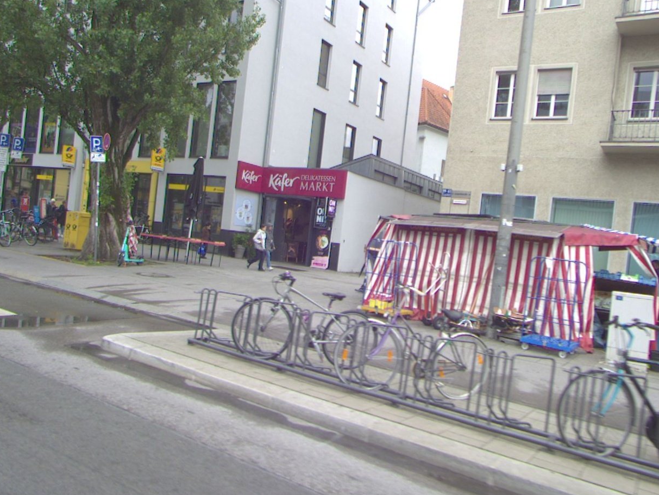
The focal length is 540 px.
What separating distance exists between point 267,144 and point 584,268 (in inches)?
743

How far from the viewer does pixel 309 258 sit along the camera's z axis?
24.2 meters

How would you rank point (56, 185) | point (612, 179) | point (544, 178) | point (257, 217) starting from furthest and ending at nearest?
point (56, 185) → point (257, 217) → point (544, 178) → point (612, 179)

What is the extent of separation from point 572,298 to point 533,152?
11023 mm

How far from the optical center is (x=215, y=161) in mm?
25503

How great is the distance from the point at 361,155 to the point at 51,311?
25923mm

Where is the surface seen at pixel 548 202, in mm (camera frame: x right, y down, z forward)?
(7827, -1556, 18674)

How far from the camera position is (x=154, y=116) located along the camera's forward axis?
49.5 ft

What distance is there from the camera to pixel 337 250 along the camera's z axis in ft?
77.4

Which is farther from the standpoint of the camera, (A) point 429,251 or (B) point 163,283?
(B) point 163,283

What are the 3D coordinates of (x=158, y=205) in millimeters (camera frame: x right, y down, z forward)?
(-8560, -2024, 27615)

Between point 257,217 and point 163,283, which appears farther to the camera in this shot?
point 257,217

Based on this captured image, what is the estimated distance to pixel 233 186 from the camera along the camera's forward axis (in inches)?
977

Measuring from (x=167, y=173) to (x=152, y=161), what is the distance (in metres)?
0.88

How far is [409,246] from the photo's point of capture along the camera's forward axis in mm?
11419

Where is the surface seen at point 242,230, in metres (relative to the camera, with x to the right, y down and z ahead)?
(-4.04, -0.74, 25.32)

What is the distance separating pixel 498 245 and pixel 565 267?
1.27 m

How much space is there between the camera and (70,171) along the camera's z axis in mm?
31973

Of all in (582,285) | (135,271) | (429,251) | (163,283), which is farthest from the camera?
(135,271)

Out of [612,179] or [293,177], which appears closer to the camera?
[612,179]

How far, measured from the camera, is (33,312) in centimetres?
794

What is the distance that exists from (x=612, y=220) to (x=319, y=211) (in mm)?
11889

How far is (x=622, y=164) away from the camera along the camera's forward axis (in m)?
17.4
